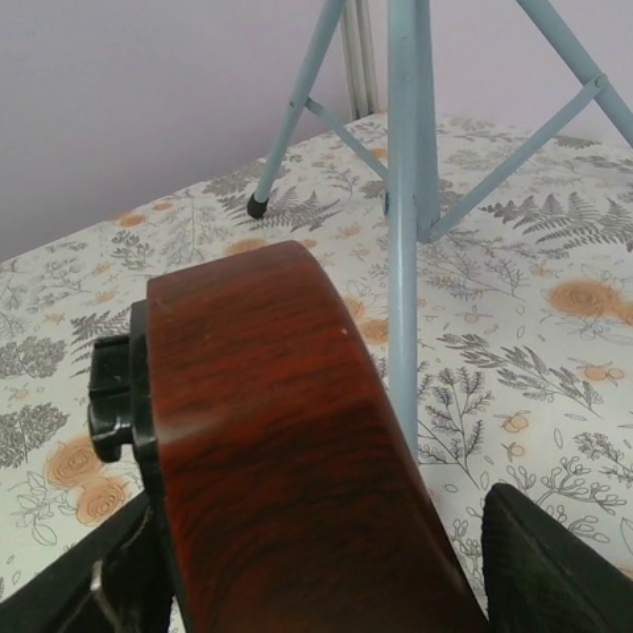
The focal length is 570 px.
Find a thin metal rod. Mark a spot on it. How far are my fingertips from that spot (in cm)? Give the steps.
Where the fingertips would meet: at (334, 523), depth ≈ 9.5 cm
Thin metal rod: at (594, 89), depth ≈ 37.1 cm
Forward = object depth − fingertip depth = 37.1 − 9.5 = 27.6 cm
Right of the fingertips ≈ 17.7 cm
Down from the fingertips ≈ -18.8 cm
Distance = √(forward² + right² + down²) = √(27.6² + 17.7² + (-18.8)²) = 37.8 cm
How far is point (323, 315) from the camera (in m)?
0.07
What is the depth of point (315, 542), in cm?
7.4
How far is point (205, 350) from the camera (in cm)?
7.2
